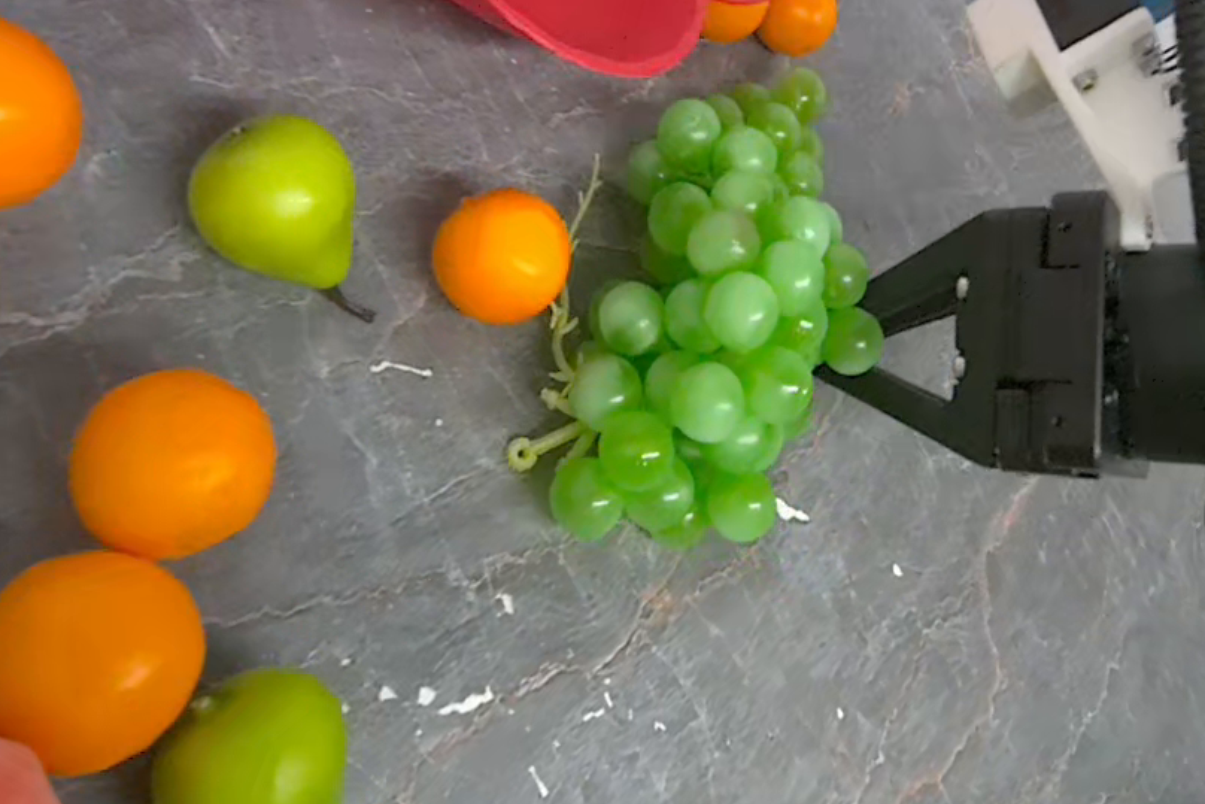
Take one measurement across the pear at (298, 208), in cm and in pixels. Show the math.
Real span ≈ 3.1 cm
Edges: (269, 277), (331, 135)
Apparent span = √((331 − 269)² + (277 − 135)²) = 155 px
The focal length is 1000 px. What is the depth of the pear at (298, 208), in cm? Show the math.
Depth = focal length × real span / apparent span = 1000 × 3.1 / 155 = 20.0 cm
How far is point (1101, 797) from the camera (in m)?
0.40
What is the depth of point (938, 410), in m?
0.28
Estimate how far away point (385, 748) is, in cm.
21.1
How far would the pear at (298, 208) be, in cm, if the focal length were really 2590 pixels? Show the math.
Depth = focal length × real span / apparent span = 2590 × 3.1 / 155 = 51.8 cm
